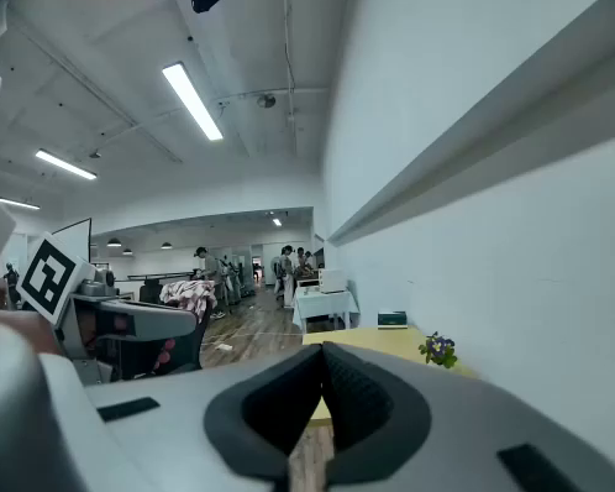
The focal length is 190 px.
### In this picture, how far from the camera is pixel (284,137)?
It's roughly 2.859 m from the lens.

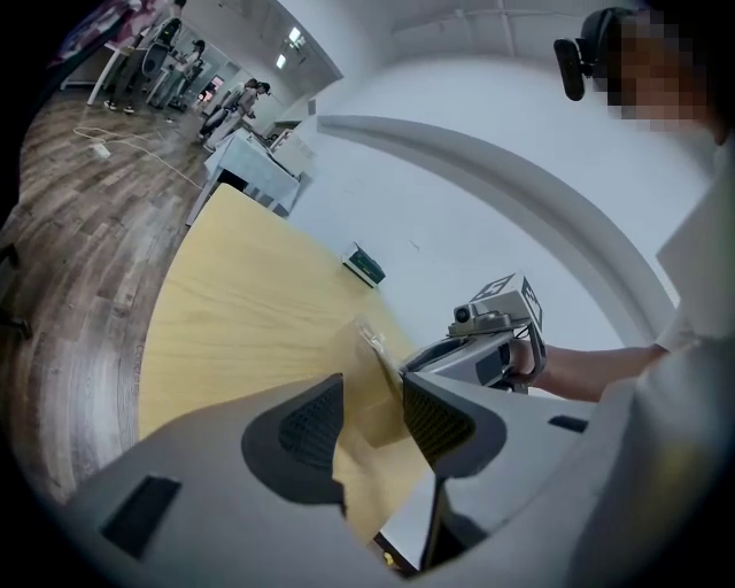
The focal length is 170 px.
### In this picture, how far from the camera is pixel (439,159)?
It's roughly 0.736 m from the lens.

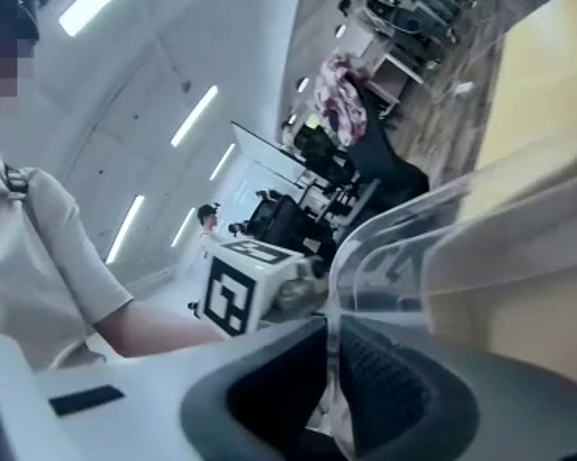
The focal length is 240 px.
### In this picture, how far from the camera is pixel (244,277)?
It's roughly 0.164 m from the lens.

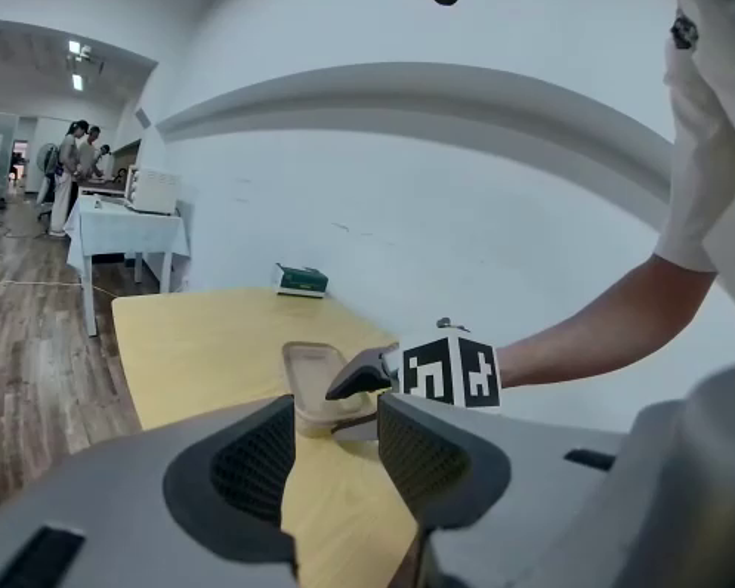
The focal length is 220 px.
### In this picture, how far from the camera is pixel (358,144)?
It's roughly 0.674 m from the lens.

